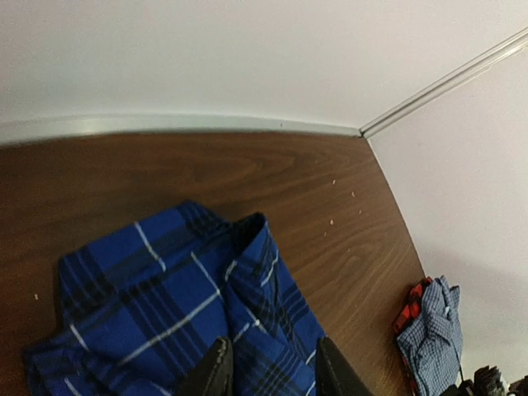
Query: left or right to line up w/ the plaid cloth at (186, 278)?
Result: That's left.
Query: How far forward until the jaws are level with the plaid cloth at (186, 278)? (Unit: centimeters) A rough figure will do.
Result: 11 cm along the approach axis.
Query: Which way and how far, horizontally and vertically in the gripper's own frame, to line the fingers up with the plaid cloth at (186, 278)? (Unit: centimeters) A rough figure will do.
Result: Move the gripper 7 cm left and 6 cm down.
